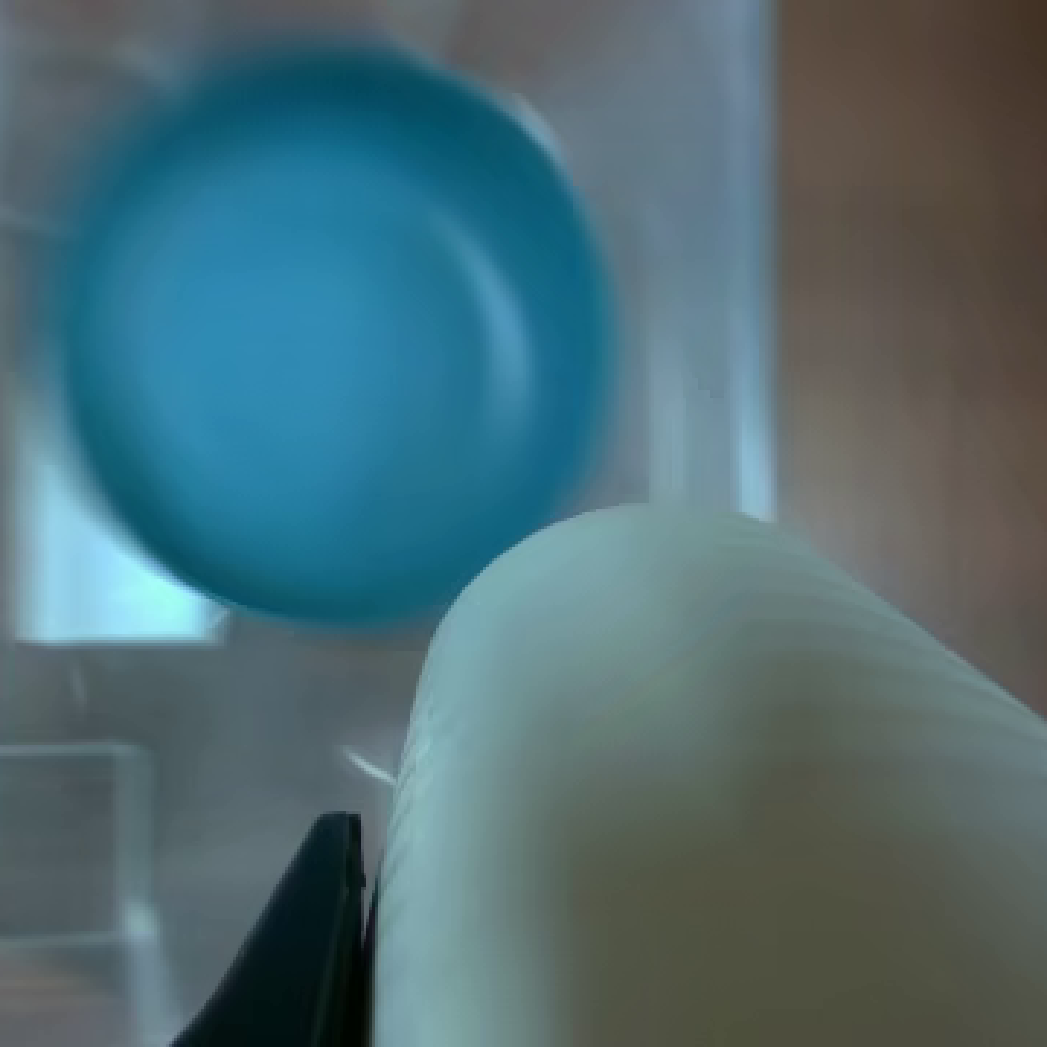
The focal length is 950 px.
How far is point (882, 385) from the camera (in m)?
0.460
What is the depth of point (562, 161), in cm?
42.6
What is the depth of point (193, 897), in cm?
37.1
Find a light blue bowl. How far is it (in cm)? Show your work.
Pixel: (333, 318)
Edge pixels: (102, 492), (559, 172)
Size in pixels = sqrt((559 - 102)**2 + (492 - 172)**2) = 558 px
Real size ~ 21.3 cm
Depth = focal length * real size / size in pixels = 950 * 21.3 / 558 = 36.3 cm
